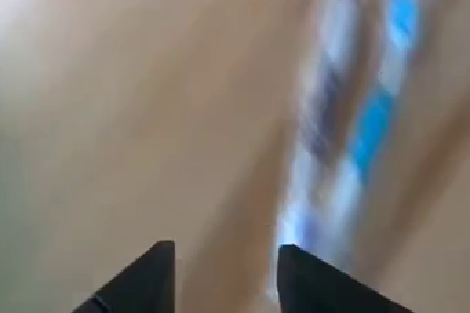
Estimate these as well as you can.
Relative to the gripper, the wrapped blue brush @ (361, 120) is on the right.
Looking down the gripper's axis, the fingertips are behind the wrapped blue brush @ (361, 120) by 15 cm.
